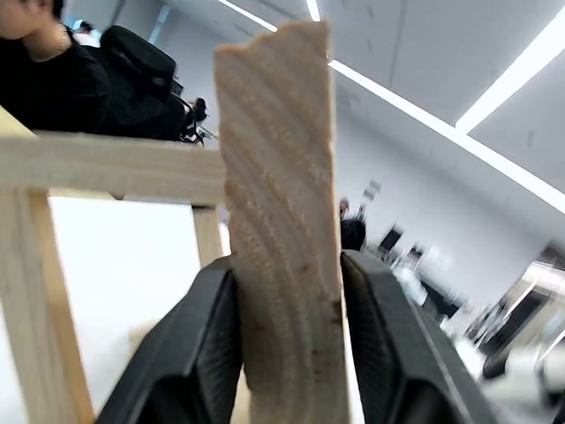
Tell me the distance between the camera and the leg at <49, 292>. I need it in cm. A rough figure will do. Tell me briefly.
Around 12 cm.

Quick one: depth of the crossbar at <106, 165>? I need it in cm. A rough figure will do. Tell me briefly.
Maybe 11 cm.

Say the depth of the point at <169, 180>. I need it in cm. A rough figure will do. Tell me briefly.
About 10 cm from the camera.

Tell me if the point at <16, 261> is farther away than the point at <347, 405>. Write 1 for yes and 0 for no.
1

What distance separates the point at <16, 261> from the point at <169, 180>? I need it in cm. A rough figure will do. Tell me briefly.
About 8 cm apart.

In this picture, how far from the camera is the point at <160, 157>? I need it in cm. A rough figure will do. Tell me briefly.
10 cm, roughly.

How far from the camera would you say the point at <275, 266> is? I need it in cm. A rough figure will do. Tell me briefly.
Roughly 8 cm.

